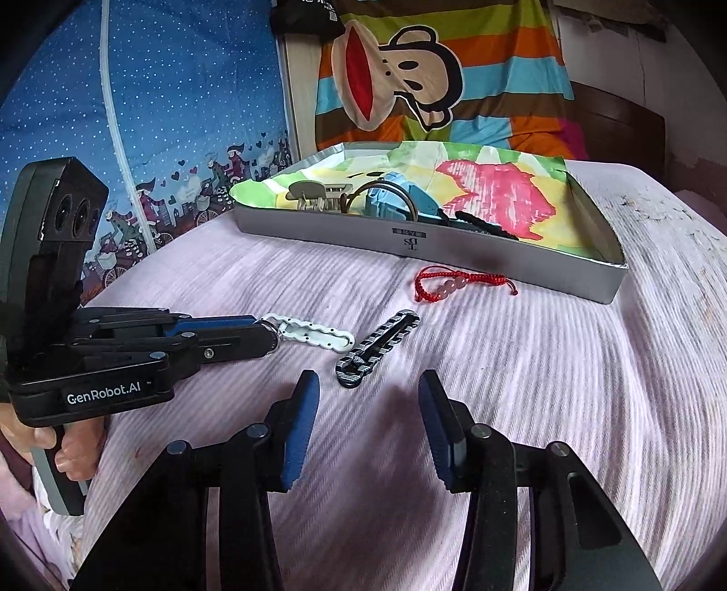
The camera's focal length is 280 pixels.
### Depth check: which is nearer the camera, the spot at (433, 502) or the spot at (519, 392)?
The spot at (433, 502)

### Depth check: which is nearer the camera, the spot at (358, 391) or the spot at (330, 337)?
The spot at (358, 391)

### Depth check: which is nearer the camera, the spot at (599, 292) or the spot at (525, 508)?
The spot at (525, 508)

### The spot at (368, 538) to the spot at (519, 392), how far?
Roughly 0.091m

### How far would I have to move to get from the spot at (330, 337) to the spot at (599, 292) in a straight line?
Roughly 0.183m

